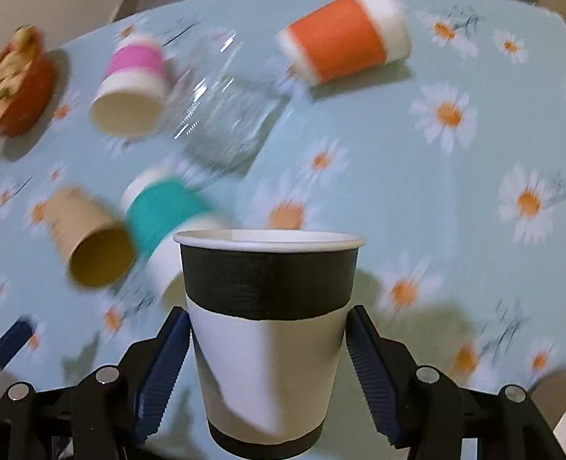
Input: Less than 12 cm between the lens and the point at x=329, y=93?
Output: No.
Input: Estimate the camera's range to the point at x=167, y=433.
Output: 23.7 cm.
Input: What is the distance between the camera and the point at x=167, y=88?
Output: 25.6 cm.
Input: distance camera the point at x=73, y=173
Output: 30.1 cm.
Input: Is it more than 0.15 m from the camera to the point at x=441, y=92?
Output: Yes.
